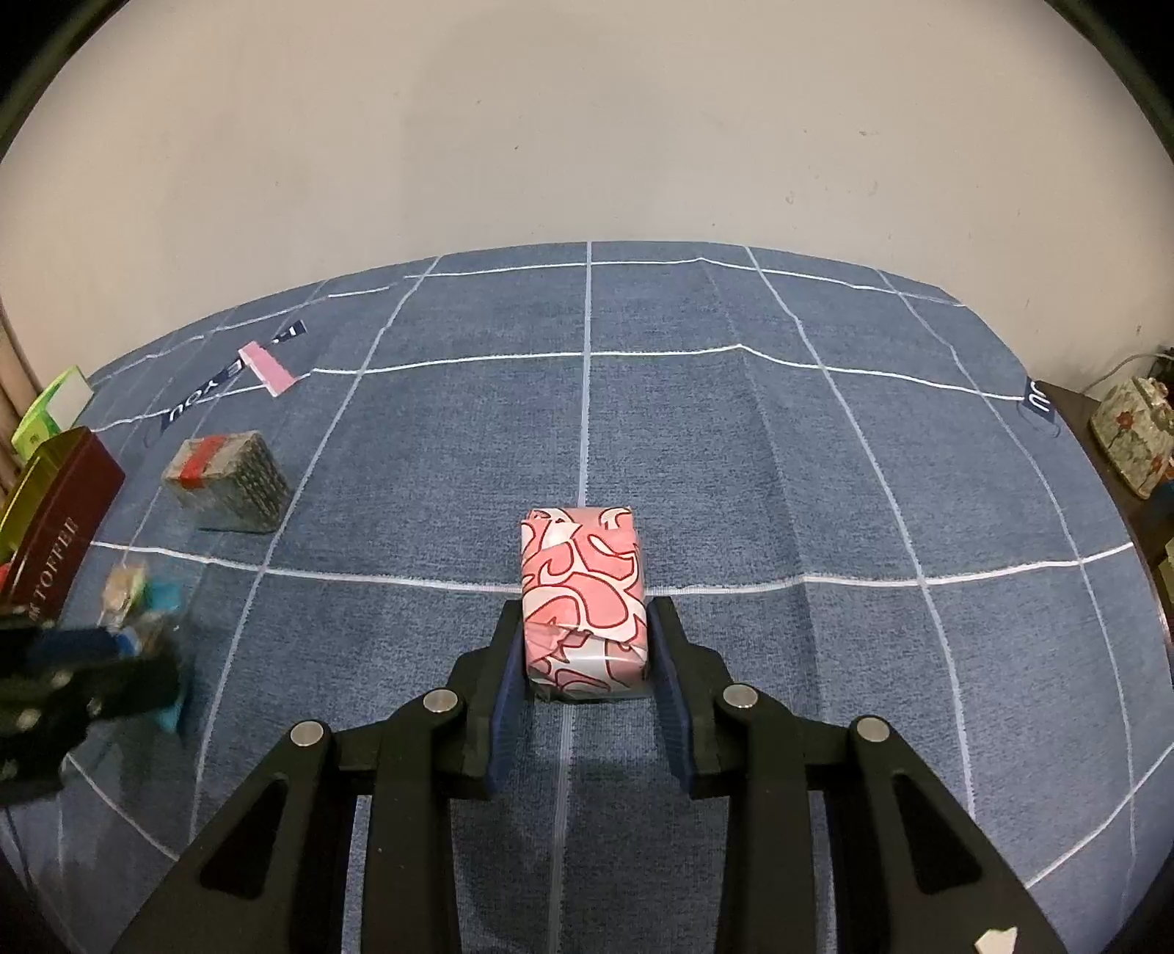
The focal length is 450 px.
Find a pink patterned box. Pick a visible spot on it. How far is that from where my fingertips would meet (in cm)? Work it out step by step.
Where the fingertips would meet: at (588, 623), depth ≈ 12.9 cm
Pink patterned box: at (583, 588), depth ≈ 11.0 cm
Forward = object depth - fingertip depth = 11.0 - 12.9 = -1.9 cm
Right of the fingertips ≈ -0.1 cm
Down from the fingertips ≈ -1.5 cm
Total distance = √(forward² + right² + down²) = √((-1.9)² + (-0.1)² + (-1.5)²) = 2.4 cm
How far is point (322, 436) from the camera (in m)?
0.19
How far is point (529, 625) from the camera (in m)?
0.10
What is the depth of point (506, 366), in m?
0.21
